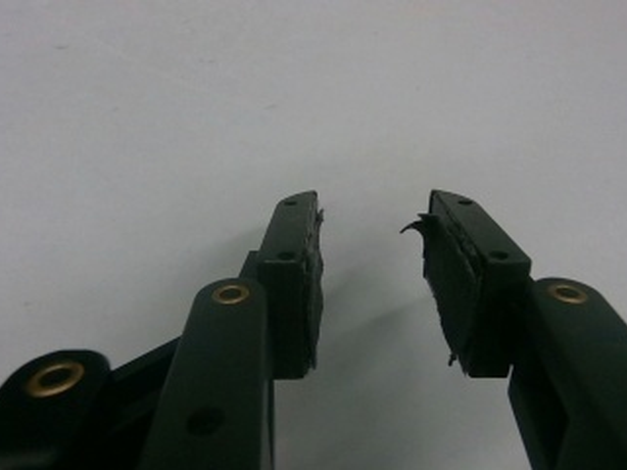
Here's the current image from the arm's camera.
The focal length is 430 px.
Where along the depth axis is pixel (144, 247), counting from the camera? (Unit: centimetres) About 11.7 centimetres.
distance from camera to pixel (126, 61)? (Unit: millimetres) 154 millimetres.
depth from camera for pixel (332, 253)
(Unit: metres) Estimated at 0.120 metres.
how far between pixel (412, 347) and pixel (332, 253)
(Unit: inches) The distance is about 1.3 inches.
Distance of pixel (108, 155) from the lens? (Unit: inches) It's roughly 5.2 inches from the lens.
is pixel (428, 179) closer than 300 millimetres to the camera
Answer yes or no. Yes
